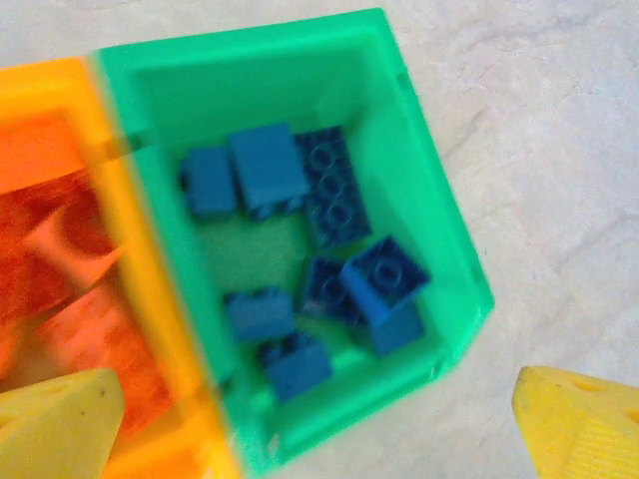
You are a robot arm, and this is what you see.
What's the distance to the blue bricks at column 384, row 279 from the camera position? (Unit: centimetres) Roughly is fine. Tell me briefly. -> Looks like 19 cm.
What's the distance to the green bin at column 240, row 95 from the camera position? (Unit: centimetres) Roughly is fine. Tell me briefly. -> Looks like 19 cm.
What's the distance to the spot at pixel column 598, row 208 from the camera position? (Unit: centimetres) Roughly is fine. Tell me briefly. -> Looks like 30 cm.
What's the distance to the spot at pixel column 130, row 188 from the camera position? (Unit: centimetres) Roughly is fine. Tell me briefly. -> Looks like 13 cm.
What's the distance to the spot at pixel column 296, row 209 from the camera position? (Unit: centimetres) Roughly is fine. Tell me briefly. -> Looks like 21 cm.
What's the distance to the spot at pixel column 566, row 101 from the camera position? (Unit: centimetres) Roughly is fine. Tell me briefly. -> Looks like 30 cm.
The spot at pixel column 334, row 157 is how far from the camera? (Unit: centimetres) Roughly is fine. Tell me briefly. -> That's 21 cm.
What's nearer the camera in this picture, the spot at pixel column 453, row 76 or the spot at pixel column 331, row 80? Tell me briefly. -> The spot at pixel column 331, row 80 is closer.
